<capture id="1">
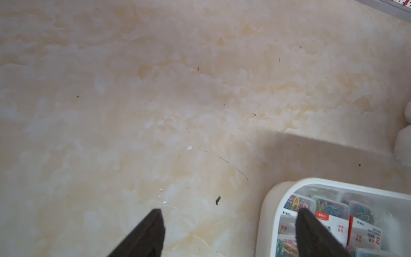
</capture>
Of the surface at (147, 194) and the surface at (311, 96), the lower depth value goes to the surface at (147, 194).
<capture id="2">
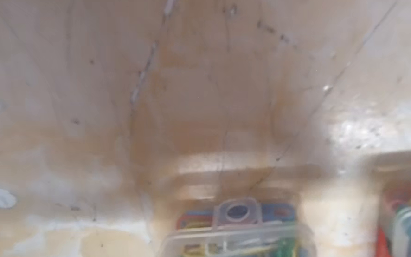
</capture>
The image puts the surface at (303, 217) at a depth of 119 mm.
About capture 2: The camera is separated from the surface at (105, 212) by 124 mm.
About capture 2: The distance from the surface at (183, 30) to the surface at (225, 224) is 60 mm.
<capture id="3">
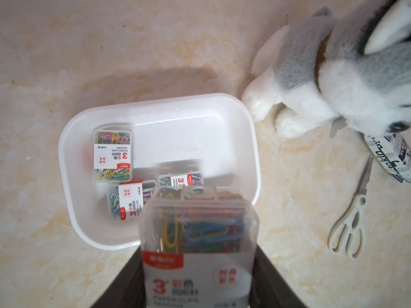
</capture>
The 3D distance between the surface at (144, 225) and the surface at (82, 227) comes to 188 mm.
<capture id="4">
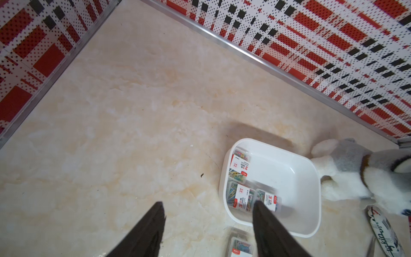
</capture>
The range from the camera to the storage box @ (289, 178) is 406 mm.
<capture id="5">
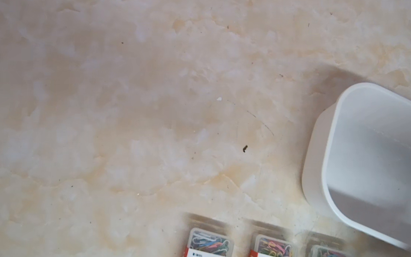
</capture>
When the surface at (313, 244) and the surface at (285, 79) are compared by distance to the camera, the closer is the surface at (313, 244).
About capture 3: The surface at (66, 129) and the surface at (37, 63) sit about 133 mm from each other.
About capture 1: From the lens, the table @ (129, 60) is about 255 mm away.
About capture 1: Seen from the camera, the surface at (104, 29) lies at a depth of 256 mm.
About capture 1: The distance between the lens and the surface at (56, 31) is 249 mm.
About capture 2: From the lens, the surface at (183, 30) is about 95 mm away.
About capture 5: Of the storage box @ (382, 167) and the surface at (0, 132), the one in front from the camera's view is the surface at (0, 132).
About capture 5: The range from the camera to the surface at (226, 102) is 339 mm.
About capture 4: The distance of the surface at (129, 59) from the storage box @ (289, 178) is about 523 mm.
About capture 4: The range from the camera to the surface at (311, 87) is 552 mm.
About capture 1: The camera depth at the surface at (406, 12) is 342 mm.
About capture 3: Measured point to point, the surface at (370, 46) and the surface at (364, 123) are 71 mm apart.
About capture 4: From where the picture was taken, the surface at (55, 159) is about 279 mm away.
